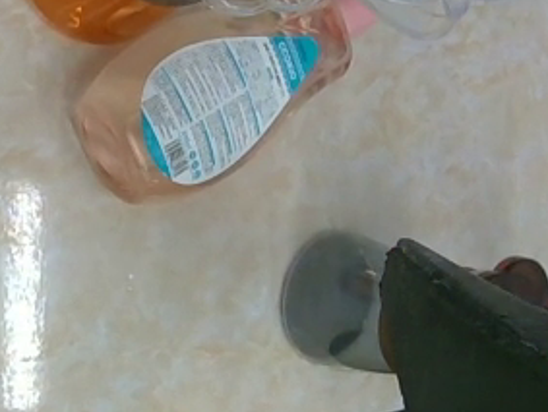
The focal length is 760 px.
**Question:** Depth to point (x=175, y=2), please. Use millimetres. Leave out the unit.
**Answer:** 324

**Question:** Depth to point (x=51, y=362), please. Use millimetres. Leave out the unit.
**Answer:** 394

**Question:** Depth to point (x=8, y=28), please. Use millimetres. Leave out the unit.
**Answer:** 363

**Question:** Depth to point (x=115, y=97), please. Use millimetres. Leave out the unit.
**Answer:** 368

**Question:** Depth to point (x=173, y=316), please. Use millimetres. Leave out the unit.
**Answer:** 443

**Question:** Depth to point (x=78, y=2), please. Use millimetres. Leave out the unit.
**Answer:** 350

